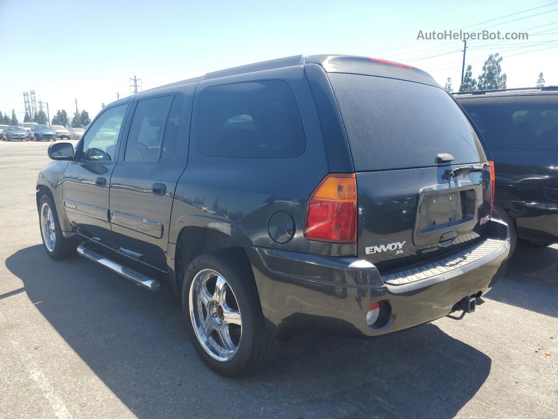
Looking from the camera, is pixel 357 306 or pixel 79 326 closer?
pixel 357 306

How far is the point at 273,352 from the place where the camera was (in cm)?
277

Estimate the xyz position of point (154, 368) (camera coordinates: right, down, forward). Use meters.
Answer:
(-0.85, 1.09, 3.04)

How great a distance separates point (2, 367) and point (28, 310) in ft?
3.41

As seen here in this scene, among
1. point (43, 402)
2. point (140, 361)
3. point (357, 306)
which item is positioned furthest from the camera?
point (140, 361)

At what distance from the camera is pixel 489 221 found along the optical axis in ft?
10.7

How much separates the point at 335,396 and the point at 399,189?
4.30 feet

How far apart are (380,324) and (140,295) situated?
109 inches

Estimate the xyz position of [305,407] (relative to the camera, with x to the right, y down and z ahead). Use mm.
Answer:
(154, 1160, 2590)

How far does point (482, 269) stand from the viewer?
2.79m

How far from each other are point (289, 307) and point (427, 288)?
764mm

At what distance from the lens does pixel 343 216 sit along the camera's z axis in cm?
229

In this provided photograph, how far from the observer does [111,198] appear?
4.00m

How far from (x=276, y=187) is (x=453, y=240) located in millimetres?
1263

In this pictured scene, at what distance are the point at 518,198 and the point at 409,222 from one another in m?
2.80

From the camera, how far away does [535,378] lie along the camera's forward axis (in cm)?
290

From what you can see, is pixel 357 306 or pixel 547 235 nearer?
pixel 357 306

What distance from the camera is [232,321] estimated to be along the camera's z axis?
2854 millimetres

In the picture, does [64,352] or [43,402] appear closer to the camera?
[43,402]

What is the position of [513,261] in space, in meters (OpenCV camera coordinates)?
(2.88, 0.64, 5.43)

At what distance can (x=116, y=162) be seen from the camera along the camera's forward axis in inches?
160

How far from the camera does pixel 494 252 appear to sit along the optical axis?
2.94 metres

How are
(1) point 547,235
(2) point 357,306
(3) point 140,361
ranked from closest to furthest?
(2) point 357,306
(3) point 140,361
(1) point 547,235
